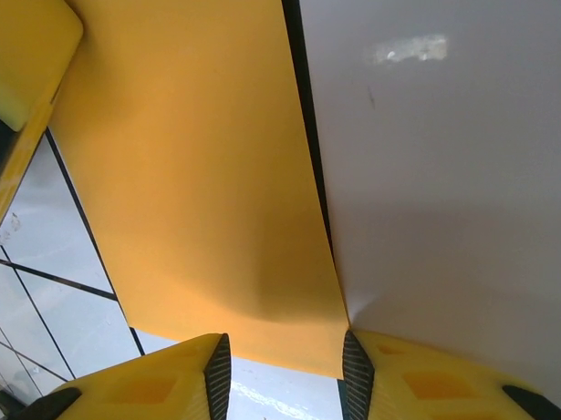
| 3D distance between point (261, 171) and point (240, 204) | 1.2 centimeters |
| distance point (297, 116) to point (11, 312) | 27.6 centimeters |
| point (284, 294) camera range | 9.6 centimeters |
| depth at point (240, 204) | 9.0 centimeters |
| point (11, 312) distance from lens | 24.8 centimeters |
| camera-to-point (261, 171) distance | 8.2 centimeters |
